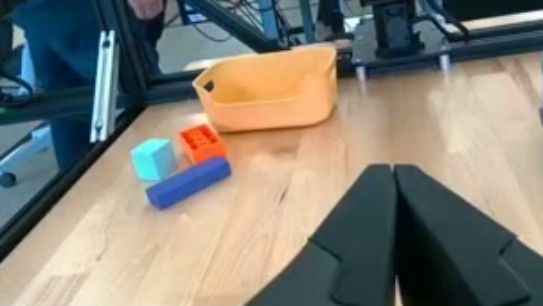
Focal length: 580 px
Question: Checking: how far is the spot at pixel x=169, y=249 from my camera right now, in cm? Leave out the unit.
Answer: 47.0

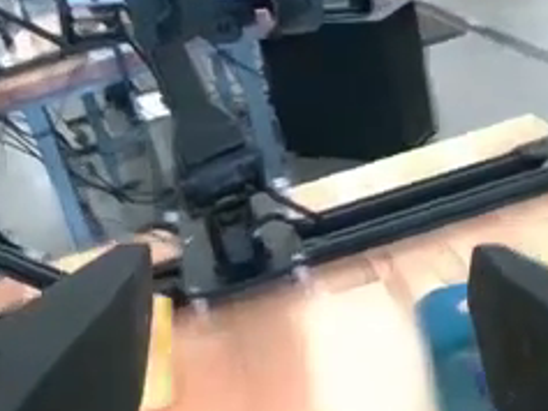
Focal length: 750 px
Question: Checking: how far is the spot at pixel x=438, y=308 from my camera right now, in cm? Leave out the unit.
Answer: 58.2

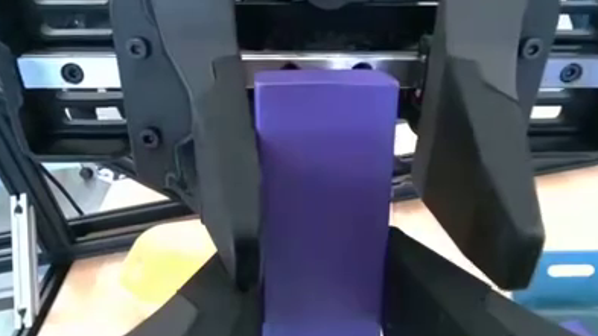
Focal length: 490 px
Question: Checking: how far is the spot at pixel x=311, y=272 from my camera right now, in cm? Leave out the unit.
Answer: 9.3

